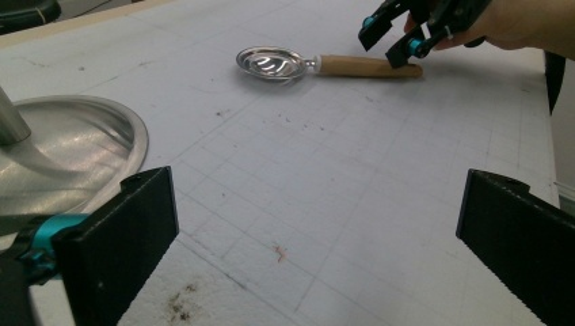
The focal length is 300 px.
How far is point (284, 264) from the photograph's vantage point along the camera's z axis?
16.2cm

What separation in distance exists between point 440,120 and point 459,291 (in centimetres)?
17.0

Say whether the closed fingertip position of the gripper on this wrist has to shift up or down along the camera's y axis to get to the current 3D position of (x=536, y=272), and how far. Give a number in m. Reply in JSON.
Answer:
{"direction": "down", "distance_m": 0.018}

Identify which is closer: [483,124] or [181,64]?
[483,124]

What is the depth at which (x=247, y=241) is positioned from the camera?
0.17 m

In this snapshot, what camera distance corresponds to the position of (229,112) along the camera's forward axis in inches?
10.11

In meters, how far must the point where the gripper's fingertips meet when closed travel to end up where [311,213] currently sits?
0.08

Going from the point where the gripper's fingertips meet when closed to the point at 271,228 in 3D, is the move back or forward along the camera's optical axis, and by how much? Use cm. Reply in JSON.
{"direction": "forward", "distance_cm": 6.4}

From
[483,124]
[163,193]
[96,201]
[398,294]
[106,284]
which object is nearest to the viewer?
[106,284]

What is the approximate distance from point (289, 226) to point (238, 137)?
0.292 ft

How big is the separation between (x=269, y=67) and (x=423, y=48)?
152mm

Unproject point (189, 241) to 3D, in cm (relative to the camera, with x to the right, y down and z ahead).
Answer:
(-5.6, 4.4, 16.7)

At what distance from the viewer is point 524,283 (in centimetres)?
7.3

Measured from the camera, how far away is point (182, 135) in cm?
23.0

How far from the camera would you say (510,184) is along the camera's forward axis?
0.267ft

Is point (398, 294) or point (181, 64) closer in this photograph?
point (398, 294)

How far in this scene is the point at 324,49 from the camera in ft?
1.21

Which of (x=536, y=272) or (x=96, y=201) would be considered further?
(x=96, y=201)

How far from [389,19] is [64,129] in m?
0.33

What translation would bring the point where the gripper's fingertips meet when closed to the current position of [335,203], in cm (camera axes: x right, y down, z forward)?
(2.2, 1.9, 8.2)

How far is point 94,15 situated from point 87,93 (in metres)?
0.19

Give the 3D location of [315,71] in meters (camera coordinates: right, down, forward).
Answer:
(0.030, -0.100, 0.322)

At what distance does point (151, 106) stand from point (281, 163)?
127mm

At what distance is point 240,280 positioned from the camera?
0.15m

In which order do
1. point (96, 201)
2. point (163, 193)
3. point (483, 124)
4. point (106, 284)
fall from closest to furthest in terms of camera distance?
1. point (106, 284)
2. point (163, 193)
3. point (96, 201)
4. point (483, 124)

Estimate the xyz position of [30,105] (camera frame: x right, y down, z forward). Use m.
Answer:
(-0.205, -0.046, 0.233)

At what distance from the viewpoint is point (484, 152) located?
25.0cm
